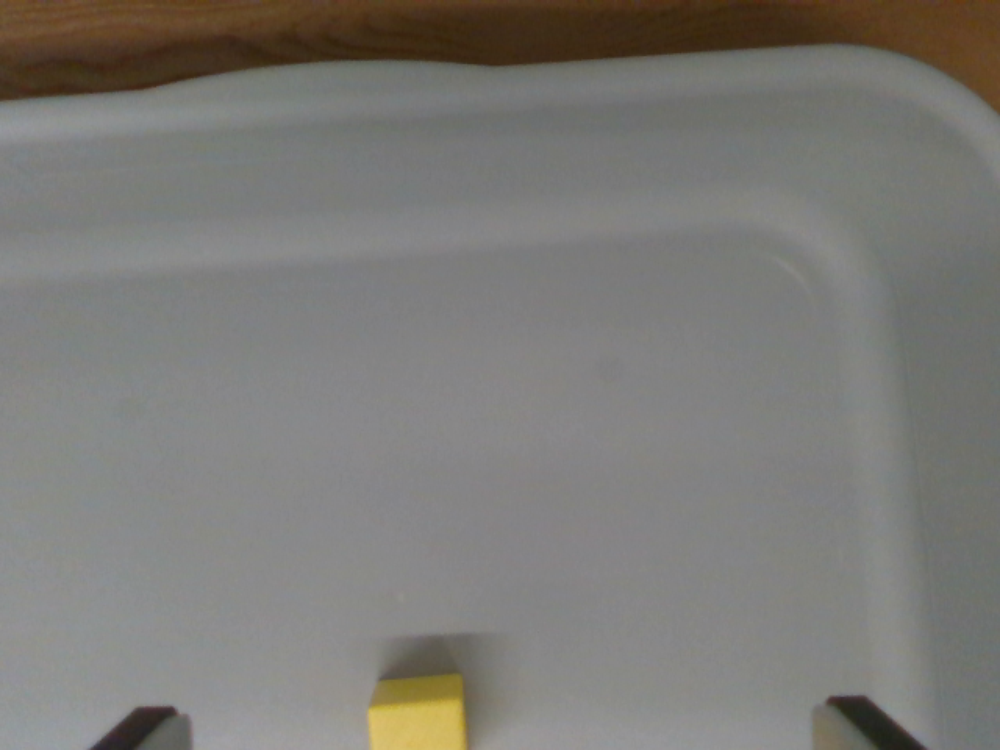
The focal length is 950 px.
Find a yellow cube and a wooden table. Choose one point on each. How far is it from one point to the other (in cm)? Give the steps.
Yellow cube: at (419, 713), depth ≈ 45.2 cm
Wooden table: at (235, 39), depth ≈ 49.8 cm
Gap across the image ≈ 34.8 cm
Depth gap = 49.8 − 45.2 = 4.6 cm
Distance = √(gap across the image² + depth gap²) = √(34.8² + 4.6²) = 35.1 cm
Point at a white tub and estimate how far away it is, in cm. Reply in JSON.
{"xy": [874, 188], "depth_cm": 45.4}
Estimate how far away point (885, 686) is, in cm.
49.9
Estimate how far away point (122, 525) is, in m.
0.489
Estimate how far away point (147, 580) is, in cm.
48.8
